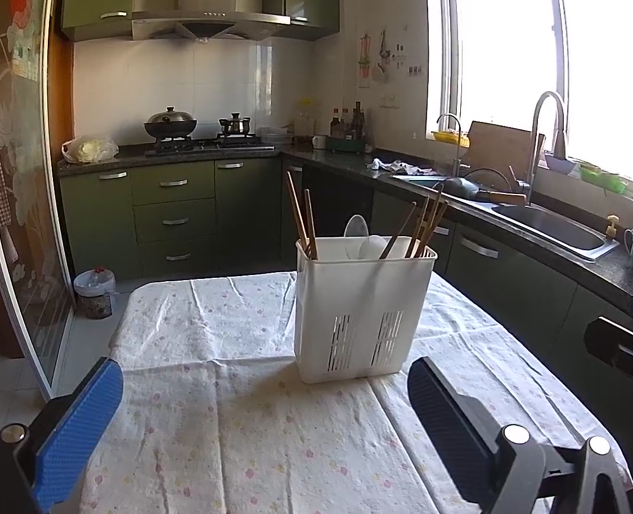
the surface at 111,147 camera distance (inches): 65.3
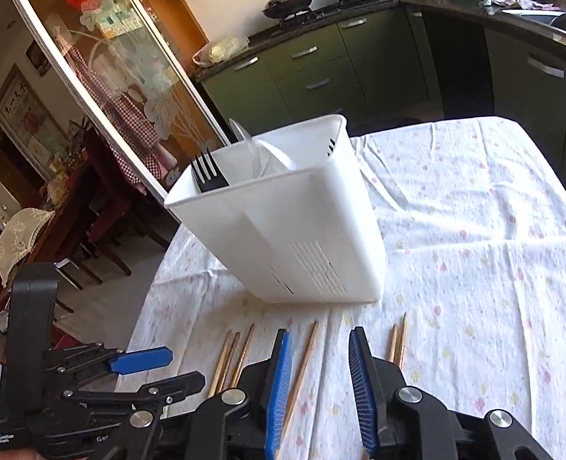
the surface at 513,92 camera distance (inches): 24.9
